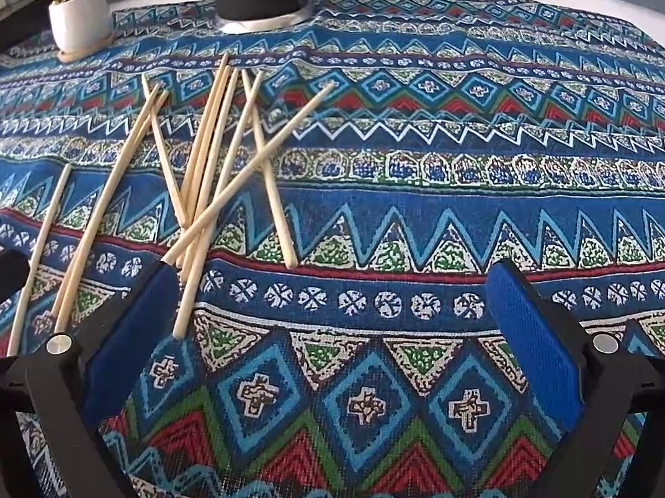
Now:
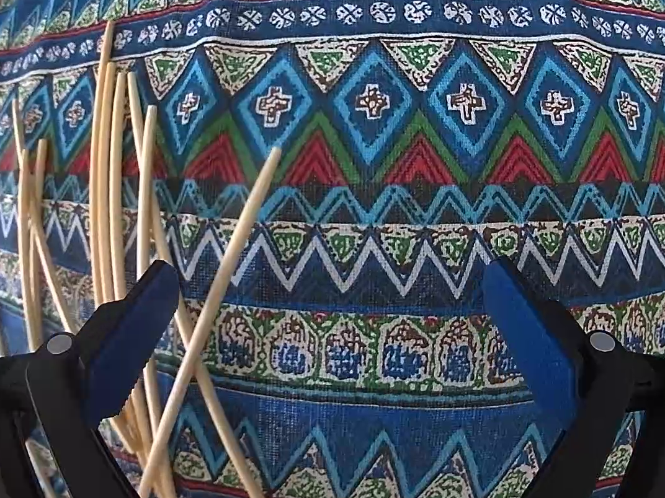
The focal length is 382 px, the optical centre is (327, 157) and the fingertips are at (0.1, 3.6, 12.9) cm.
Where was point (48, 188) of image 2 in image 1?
[163, 111]
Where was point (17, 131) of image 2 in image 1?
[146, 84]
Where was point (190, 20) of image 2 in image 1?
[281, 57]
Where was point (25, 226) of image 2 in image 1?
[141, 121]
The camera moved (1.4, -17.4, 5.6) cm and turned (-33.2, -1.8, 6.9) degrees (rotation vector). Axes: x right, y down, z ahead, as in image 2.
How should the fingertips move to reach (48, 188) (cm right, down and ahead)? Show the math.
In image 1: (163, 111)
Lens distortion: noticeable, but triangulation still works here
Without the rotation = (163, 111) rotated by (33.2, 1.8, -6.9) degrees = (114, -132)
Shift in y = -132 − 188 = -320 px
Pixels from centre = -132 − 157 = -289 px
Depth = (focal length × move down − pixels from centre × move ahead) ÷ shift = (382 × (-17.4) − (-289) × 5.6) ÷ (-320) = (-6646.8 − (-1618.4)) ÷ (-320) = -5028.4 ÷ (-320) = 15.7 cm
Right of the camera ≈ -14.4 cm
Down from the camera ≈ 1.6 cm
From the fingertips = (right, down, depth) − fingertips = (-14.4, 1.6, 15.7) − (0.1, 3.6, 12.9) = (-14.5, -2.0, 2.8) cm
If I closed now, would that point be between the fingertips? no
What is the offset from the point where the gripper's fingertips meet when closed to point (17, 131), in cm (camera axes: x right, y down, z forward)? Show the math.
In image 1: (146, 84)
Lens distortion: noticeable, but triangulation still works here
Without the rotation = (146, 84) rotated by (33.2, 1.8, -6.9) degrees = (78, -172)
Shift in y = -172 − 131 = -303 px
Pixels from centre = -172 − 157 = -329 px
Depth = (focal length × move down − pixels from centre × move ahead) ÷ shift = (382 × (-17.4) − (-329) × 5.6) ÷ (-303) = (-6646.8 − (-1842.4)) ÷ (-303) = -4804.4 ÷ (-303) = 15.9 cm
Right of the camera ≈ -17.2 cm
Down from the camera ≈ -1.4 cm
From the fingertips = (right, down, depth) − fingertips = (-17.2, -1.4, 15.9) − (0.1, 3.6, 12.9) = (-17.3, -5.0, 3.0) cm
If I closed now, would that point be between the fingertips? no
